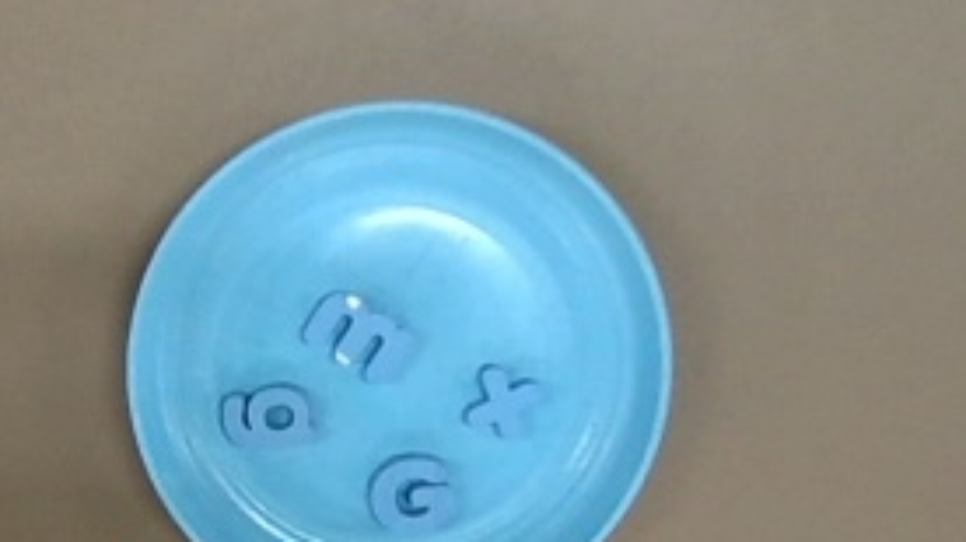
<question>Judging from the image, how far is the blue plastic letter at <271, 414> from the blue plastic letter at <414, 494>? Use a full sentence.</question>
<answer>The blue plastic letter at <271, 414> and the blue plastic letter at <414, 494> are 6.3 cm apart.</answer>
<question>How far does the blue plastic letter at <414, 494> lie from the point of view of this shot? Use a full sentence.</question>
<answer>The blue plastic letter at <414, 494> is at a depth of 51.8 cm.</answer>
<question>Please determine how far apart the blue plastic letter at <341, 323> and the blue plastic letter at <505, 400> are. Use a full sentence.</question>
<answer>The distance of the blue plastic letter at <341, 323> from the blue plastic letter at <505, 400> is about 6.8 cm.</answer>
